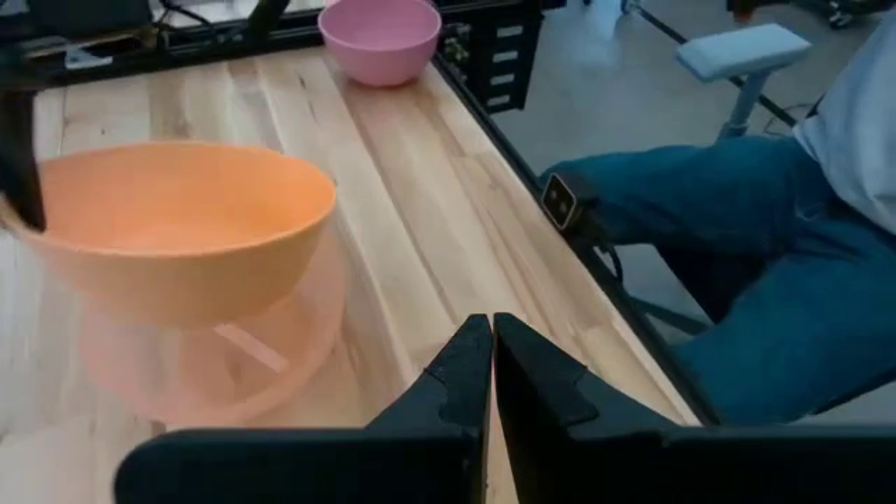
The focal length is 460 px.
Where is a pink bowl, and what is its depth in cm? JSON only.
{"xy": [381, 32], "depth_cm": 61.1}
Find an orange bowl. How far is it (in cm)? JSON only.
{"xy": [185, 219], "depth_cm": 32.8}
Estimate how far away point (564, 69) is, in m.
2.299
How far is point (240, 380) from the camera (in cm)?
34.3
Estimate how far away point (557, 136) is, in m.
1.957
